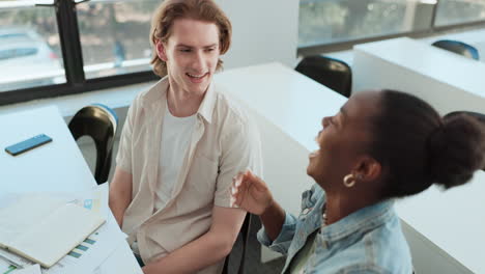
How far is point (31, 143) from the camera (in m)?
2.018
